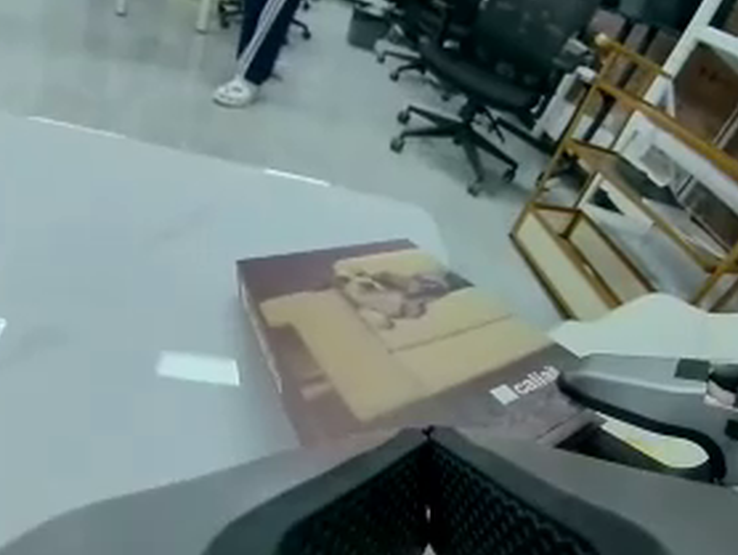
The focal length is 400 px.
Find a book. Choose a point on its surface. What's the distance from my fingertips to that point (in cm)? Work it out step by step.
Where the fingertips would meet: at (454, 414), depth ≈ 11.0 cm
Book: at (380, 338), depth ≈ 22.2 cm
Forward = object depth - fingertip depth = 22.2 - 11.0 = 11.2 cm
Right of the fingertips ≈ -3.4 cm
Down from the fingertips ≈ 0.8 cm
Total distance = sqrt(forward^2 + right^2 + down^2) = sqrt(11.2^2 + (-3.4)^2 + 0.8^2) = 11.7 cm
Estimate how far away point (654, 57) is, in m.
2.061
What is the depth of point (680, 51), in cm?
130.6
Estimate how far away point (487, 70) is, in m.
1.807
